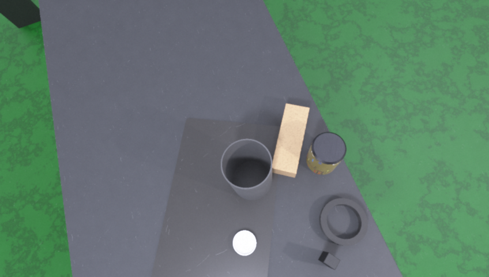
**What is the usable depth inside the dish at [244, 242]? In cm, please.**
0.8

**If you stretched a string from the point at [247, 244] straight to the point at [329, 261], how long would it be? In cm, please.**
18.8

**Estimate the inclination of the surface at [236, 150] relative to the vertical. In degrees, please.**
0

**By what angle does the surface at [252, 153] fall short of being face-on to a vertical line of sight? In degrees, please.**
90

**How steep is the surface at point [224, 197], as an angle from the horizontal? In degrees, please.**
0

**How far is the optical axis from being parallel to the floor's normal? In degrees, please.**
20

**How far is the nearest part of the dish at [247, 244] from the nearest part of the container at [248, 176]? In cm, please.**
7.2

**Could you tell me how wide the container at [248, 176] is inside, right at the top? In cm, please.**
9.7

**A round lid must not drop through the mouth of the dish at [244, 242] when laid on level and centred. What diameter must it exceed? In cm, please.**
5.1

